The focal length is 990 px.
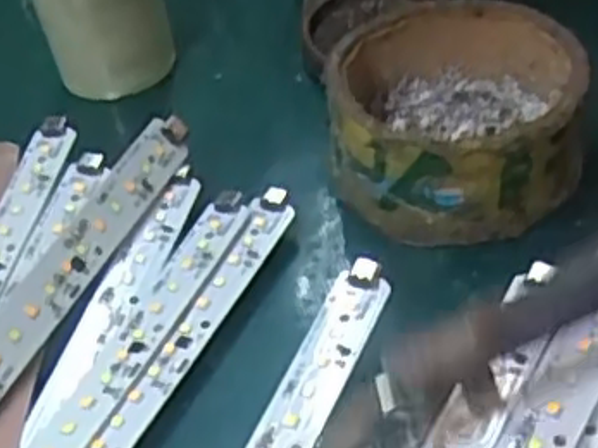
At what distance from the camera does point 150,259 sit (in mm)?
336

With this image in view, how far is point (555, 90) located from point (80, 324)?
0.183m

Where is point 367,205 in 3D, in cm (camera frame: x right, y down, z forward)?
(2.4, -0.6, 33.9)

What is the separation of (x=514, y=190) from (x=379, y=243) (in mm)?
50

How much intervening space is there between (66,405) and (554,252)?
0.168 m

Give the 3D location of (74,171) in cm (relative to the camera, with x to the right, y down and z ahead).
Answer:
(-7.8, -1.8, 35.2)

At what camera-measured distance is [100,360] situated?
30.6 cm

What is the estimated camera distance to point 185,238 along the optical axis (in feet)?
1.118

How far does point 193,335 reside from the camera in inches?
12.18

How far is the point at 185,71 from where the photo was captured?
0.430 meters

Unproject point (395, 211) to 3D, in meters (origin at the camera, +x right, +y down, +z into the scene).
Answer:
(0.033, -0.004, 0.333)

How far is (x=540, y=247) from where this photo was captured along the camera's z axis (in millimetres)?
335

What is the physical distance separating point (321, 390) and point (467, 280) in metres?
0.083

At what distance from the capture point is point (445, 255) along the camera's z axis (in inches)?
13.19

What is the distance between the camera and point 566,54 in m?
0.332

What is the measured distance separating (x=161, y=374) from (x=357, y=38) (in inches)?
5.48

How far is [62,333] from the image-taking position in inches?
12.37
